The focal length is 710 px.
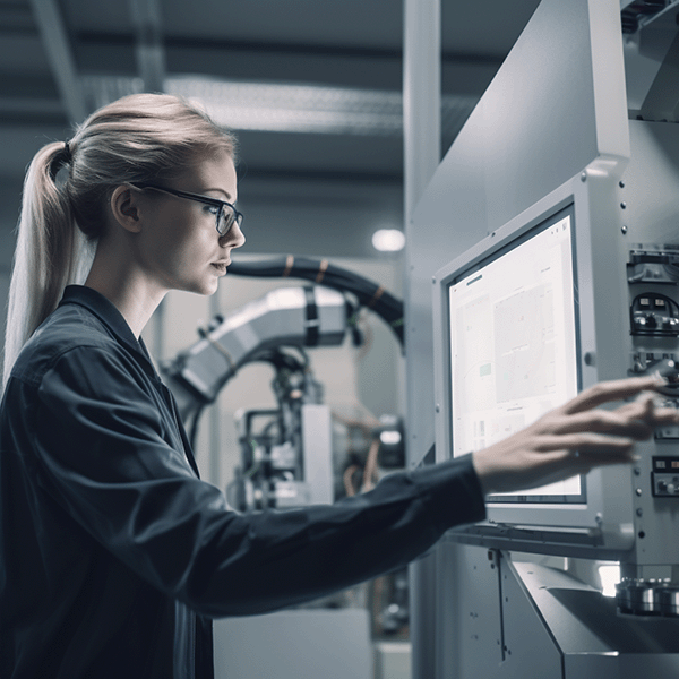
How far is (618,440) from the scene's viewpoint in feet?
1.84

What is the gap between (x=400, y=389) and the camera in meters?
4.00

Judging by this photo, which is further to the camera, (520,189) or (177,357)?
(177,357)

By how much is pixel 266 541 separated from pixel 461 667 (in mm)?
844

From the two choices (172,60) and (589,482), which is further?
(172,60)

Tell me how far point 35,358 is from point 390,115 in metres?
3.25

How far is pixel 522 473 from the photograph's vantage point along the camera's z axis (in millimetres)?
563

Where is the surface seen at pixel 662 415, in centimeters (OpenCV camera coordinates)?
(26, 6, 58)

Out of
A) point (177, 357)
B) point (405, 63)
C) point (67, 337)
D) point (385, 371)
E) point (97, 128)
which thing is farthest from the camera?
point (385, 371)

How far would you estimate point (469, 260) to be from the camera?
1112 mm

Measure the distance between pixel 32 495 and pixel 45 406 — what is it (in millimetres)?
109

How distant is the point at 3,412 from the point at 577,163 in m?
0.72

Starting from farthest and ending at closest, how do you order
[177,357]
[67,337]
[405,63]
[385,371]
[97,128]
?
[385,371] > [177,357] > [405,63] > [97,128] > [67,337]

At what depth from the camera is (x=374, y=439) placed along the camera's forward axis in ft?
10.1

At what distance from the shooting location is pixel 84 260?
99 centimetres

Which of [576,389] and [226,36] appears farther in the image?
[226,36]

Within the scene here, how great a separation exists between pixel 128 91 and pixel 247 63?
63cm

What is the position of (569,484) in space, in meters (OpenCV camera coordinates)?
(0.27, 0.17, 0.82)

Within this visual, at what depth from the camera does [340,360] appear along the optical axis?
3990mm

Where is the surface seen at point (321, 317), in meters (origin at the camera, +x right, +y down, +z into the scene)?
(-0.07, -0.09, 2.94)

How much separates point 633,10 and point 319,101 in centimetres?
266

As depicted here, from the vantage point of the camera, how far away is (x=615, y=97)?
0.82 m

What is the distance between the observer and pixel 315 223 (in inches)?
171
